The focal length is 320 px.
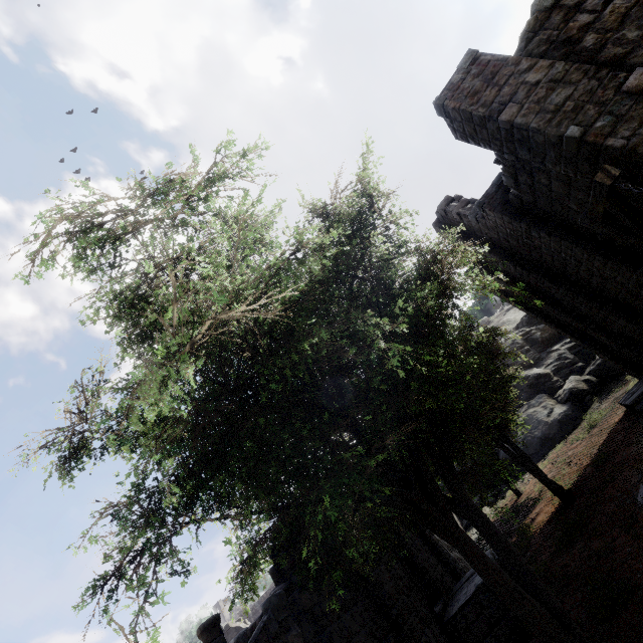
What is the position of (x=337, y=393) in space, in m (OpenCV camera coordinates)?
(0.28, 1.31, 5.84)

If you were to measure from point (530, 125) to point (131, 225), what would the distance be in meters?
7.46

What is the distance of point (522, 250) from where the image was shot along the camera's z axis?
13.9m

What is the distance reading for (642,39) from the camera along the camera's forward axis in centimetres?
579

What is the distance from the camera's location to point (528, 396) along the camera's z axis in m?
30.8

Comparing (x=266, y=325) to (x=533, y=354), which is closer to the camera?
(x=266, y=325)

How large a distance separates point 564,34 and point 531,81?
1269 mm

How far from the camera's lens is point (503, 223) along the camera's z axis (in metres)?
11.6

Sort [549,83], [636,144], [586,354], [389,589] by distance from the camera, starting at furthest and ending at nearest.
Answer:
1. [586,354]
2. [389,589]
3. [549,83]
4. [636,144]

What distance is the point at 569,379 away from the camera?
27.7 metres

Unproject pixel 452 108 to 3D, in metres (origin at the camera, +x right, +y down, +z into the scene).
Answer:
(3.03, -4.93, 7.42)

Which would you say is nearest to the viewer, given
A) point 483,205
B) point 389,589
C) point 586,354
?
point 389,589

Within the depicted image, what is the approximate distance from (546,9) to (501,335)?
1564 cm

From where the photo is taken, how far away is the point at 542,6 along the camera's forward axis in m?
6.89

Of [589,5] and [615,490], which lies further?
[615,490]

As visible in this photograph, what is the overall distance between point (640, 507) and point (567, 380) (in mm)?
21503

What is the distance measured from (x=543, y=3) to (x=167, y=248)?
367 inches

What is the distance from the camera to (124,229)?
417 centimetres

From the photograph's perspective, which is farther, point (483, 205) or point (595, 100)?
point (483, 205)

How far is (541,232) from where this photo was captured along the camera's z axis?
10.2 metres

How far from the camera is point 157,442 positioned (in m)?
3.91

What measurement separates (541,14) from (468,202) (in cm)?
815

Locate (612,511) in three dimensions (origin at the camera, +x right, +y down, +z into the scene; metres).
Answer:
(10.07, 6.59, 11.13)
